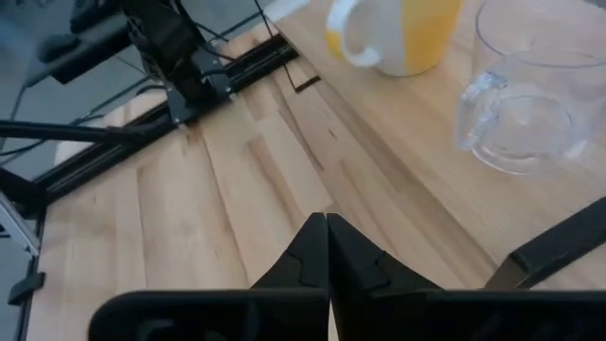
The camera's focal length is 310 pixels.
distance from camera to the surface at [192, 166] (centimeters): 50.7
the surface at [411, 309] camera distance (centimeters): 4.3
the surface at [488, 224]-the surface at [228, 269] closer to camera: surface at [488, 224]
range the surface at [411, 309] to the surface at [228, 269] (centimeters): 37.3
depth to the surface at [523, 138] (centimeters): 19.8
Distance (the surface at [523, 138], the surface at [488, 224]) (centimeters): 6.7
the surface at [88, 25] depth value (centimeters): 84.4
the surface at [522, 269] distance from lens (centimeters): 13.4
